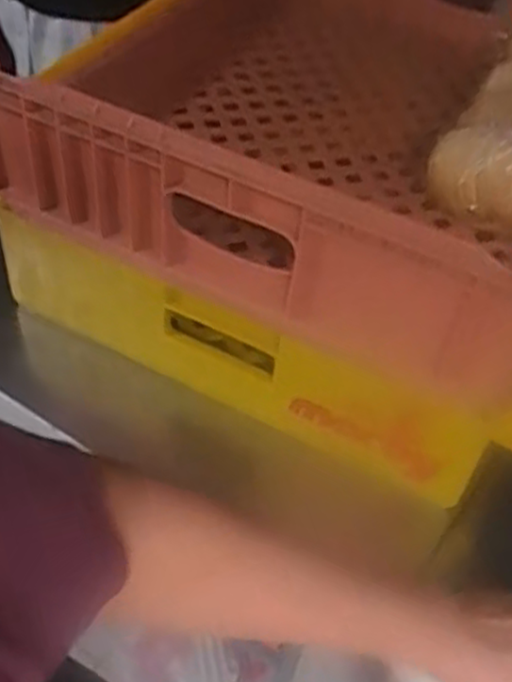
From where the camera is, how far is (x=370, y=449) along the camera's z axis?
2.074 feet

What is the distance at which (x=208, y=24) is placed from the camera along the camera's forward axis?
903mm

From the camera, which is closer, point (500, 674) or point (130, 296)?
point (500, 674)

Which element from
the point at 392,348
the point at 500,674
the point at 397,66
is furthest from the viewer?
the point at 397,66

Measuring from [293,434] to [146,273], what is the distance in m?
0.191

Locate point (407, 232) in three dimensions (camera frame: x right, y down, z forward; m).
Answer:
(0.096, -0.066, 0.498)

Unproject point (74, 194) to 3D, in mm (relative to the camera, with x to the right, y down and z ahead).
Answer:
(-150, -116, 635)

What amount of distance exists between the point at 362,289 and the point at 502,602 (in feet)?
0.771

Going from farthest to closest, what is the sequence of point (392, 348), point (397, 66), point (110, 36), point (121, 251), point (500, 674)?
point (397, 66) > point (110, 36) > point (121, 251) > point (392, 348) > point (500, 674)

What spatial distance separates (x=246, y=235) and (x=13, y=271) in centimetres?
24.3

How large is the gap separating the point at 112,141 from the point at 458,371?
30.2 cm

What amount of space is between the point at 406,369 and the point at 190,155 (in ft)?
0.730

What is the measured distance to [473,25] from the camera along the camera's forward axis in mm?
1091

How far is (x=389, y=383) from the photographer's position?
1.931 feet

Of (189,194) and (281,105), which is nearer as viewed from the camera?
(189,194)

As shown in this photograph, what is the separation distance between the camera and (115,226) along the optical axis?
2.096ft

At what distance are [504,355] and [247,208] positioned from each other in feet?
0.681

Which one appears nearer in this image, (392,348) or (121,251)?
(392,348)

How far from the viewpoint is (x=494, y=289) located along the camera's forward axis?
50.1 cm

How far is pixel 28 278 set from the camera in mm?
718

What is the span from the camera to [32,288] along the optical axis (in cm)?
72.5

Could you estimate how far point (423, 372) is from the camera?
1.860ft

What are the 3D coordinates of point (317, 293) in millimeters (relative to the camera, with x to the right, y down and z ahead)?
(45, -32, 564)
